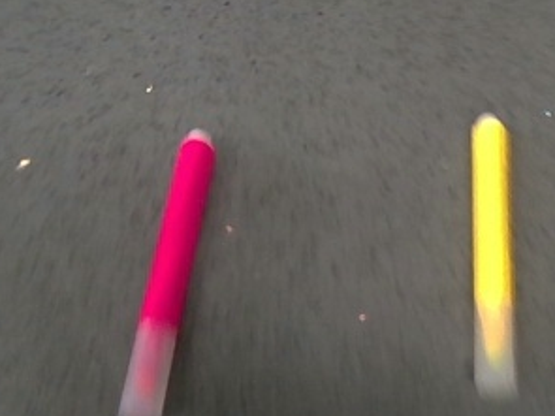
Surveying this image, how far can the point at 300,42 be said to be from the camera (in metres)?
0.47

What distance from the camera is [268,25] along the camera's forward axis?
476 millimetres

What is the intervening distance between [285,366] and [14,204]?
0.505 feet

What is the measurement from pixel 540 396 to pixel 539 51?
208mm

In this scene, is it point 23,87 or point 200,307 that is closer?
point 200,307

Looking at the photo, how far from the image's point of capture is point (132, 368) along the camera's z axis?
0.34 m

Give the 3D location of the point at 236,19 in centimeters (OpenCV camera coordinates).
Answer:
(-2.1, -10.3, 48.0)

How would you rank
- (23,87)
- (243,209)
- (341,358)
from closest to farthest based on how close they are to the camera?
(341,358) → (243,209) → (23,87)

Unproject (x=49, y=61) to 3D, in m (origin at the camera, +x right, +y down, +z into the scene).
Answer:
(-0.117, -0.076, 0.467)

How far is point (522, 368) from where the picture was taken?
33.8 cm

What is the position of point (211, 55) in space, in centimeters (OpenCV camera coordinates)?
(-3.3, -8.0, 46.2)

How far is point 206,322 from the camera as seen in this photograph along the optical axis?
0.36 m

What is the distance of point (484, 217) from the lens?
376mm

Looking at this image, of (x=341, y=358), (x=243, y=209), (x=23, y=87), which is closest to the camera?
(x=341, y=358)

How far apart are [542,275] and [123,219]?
19.4 cm

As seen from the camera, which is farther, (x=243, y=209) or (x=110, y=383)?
(x=243, y=209)

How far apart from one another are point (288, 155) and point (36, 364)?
151mm

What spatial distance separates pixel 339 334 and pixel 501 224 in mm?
90

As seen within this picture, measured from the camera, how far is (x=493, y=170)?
0.39m

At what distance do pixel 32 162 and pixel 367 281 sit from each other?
17.3 cm

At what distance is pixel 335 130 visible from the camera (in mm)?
425

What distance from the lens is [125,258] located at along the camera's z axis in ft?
1.27
